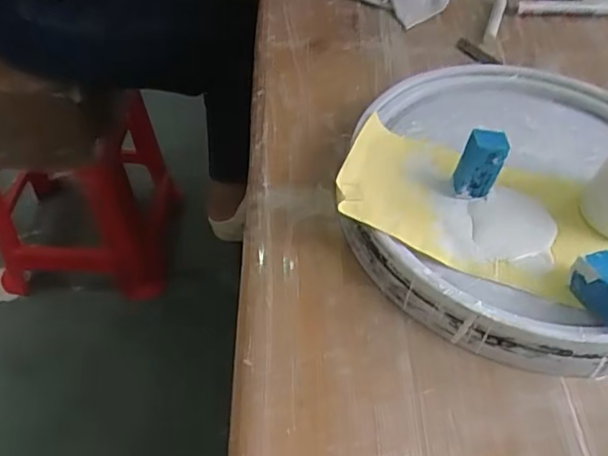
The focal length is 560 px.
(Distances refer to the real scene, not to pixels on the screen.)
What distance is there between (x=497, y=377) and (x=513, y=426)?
0.110 ft

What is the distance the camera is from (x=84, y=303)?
1307mm

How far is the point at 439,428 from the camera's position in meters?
0.342

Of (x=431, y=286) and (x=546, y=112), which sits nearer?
(x=431, y=286)

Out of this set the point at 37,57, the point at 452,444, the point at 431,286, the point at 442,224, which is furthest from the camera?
the point at 37,57

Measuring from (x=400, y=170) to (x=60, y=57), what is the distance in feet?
1.983

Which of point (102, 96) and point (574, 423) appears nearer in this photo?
point (574, 423)

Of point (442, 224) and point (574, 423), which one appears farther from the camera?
point (442, 224)

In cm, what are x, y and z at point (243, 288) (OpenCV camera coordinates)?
(-4.4, 4.5, 40.4)

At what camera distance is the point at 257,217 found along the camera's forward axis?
0.447 m

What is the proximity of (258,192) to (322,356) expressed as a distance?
0.156m

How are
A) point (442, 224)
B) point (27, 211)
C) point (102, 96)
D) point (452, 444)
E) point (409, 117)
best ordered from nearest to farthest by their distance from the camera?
1. point (452, 444)
2. point (442, 224)
3. point (409, 117)
4. point (102, 96)
5. point (27, 211)

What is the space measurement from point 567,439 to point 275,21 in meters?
0.498

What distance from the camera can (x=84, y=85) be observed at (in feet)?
2.890

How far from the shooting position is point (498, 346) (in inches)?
14.46

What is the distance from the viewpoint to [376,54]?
60.7 centimetres

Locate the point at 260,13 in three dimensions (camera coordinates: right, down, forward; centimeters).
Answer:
(-5.1, -24.5, 65.7)

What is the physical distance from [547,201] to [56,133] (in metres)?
0.822

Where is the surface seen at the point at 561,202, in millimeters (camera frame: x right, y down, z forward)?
(201, -19, 443)

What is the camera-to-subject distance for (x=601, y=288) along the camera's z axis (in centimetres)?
36.8

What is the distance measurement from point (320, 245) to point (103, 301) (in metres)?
1.017

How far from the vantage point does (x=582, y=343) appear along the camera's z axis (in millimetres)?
351

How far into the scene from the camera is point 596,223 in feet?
1.422
